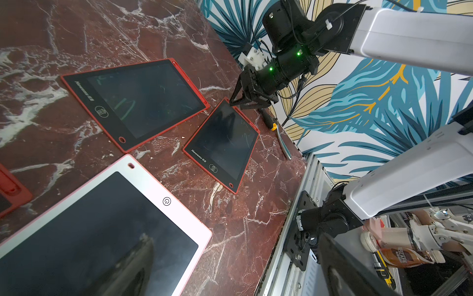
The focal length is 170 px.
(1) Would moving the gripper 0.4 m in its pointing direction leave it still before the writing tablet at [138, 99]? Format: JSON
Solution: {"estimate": false}
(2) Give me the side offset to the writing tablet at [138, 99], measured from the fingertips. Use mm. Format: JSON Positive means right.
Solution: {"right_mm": -183}
